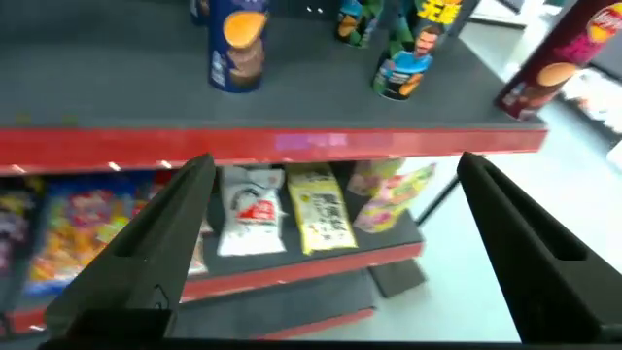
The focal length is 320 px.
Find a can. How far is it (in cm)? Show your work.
Position in the image: (590, 23)
Endpoints: (544, 40), (577, 70)
Span in pixels = √((577 − 544)² + (70 − 40)²) = 45 px
True span ≈ 6.3 cm
Depth = focal length × true span ÷ span in pixels = 320 × 6.3 ÷ 45 = 44.8 cm
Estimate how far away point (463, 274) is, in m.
1.641
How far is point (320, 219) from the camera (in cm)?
82.8
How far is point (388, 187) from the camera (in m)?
0.724
